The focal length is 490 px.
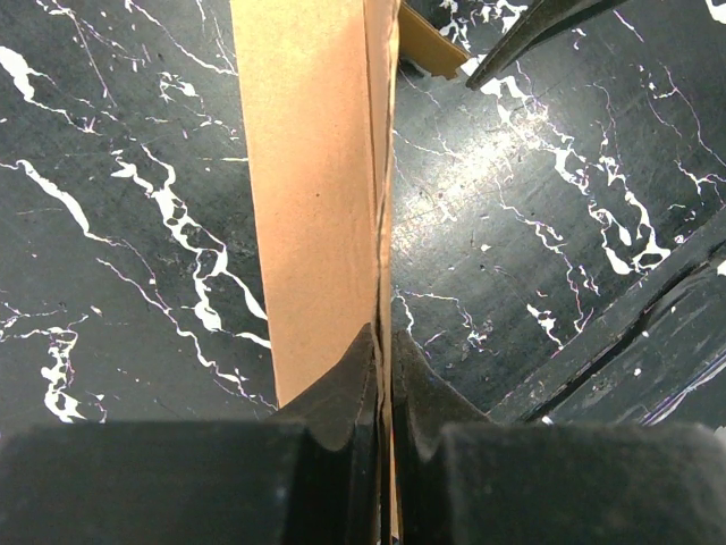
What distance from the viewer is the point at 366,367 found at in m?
0.106

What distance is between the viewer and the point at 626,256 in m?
0.326

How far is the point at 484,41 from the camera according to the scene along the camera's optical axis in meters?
0.282

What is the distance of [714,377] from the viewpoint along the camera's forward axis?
14.09 inches

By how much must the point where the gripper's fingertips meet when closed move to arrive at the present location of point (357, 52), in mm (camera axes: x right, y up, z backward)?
(-9, 104, -41)

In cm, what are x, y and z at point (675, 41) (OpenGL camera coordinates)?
(19.5, 14.4, -29.3)

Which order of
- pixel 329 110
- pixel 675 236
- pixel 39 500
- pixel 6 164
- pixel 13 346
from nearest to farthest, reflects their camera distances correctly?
pixel 39 500 < pixel 329 110 < pixel 6 164 < pixel 13 346 < pixel 675 236

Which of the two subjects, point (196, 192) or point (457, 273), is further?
point (457, 273)

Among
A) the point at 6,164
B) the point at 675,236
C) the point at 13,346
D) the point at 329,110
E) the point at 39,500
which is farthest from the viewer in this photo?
the point at 675,236

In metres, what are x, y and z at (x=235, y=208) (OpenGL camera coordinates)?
(-0.074, 0.037, -0.292)

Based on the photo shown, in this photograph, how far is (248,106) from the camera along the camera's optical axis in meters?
0.195

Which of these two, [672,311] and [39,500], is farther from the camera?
[672,311]

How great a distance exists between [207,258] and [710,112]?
0.336 metres

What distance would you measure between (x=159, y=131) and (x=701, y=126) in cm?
33.8

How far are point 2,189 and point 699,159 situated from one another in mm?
425

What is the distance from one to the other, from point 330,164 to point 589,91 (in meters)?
0.194

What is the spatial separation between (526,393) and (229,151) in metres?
0.258

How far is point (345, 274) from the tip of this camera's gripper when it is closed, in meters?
0.060

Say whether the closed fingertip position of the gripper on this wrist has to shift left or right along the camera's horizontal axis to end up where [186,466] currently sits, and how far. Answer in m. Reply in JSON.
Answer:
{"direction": "left", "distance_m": 0.019}

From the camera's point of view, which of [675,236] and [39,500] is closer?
[39,500]

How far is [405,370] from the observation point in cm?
10.3

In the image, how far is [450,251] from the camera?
0.312m

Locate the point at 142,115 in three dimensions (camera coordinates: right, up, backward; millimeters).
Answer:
(-120, 86, -275)

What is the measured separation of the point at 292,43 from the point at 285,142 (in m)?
0.037

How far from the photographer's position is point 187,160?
283mm

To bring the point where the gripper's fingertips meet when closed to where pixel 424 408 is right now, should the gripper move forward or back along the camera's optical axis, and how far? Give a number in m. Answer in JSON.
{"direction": "back", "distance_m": 0.066}

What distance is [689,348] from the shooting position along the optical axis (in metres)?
0.354
